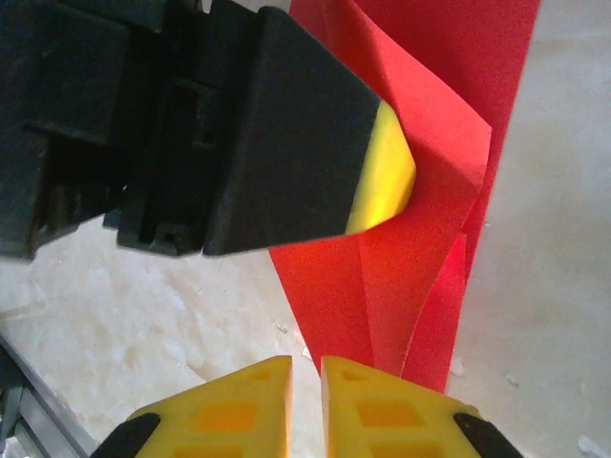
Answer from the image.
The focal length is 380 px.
### Estimate the camera's range to the spot at (395, 277). Round it.
5 inches

### Which of the spot at (85, 397) and the spot at (390, 193) is the camera farther from?
the spot at (85, 397)

### Length of the straight line joining the spot at (477, 251) and the spot at (353, 140)? Round it.
2 inches

### Which one is less deep in the scene, the spot at (353, 140) or the spot at (477, 251)?
the spot at (353, 140)

### For the log: distance between the spot at (85, 397) and the spot at (395, 277)? Round it.
9 inches

### If you measured from the camera, would the spot at (102, 57) or the spot at (480, 289) be closer?
the spot at (102, 57)

